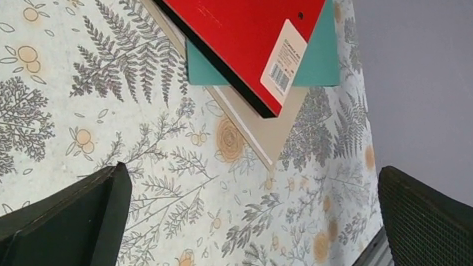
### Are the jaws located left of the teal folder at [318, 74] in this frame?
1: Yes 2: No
1

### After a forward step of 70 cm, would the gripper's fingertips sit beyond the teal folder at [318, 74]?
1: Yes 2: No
1

